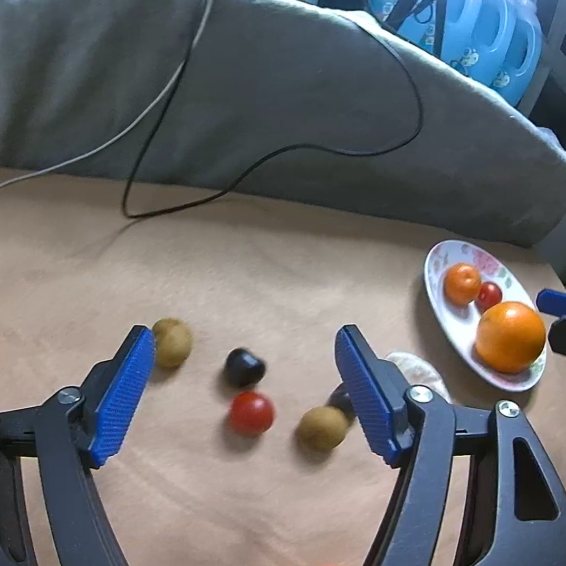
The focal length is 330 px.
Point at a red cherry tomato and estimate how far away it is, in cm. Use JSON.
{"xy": [250, 412], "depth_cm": 15.6}
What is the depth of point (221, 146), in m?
0.285
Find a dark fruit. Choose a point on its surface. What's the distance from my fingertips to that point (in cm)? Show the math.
Where the fingertips would meet: pixel (244, 330), depth ≈ 13.1 cm
Dark fruit: pixel (245, 366), depth ≈ 17.8 cm
Forward = object depth - fingertip depth = 17.8 - 13.1 = 4.7 cm
Right of the fingertips ≈ 0.0 cm
Down from the fingertips ≈ 3.5 cm
Straight-line distance = √(forward² + right² + down²) = √(4.7² + 0.0² + 3.5²) = 5.9 cm
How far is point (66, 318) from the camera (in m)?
0.184
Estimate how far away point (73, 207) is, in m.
0.254
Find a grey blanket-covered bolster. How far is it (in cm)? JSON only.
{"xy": [251, 95], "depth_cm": 25.1}
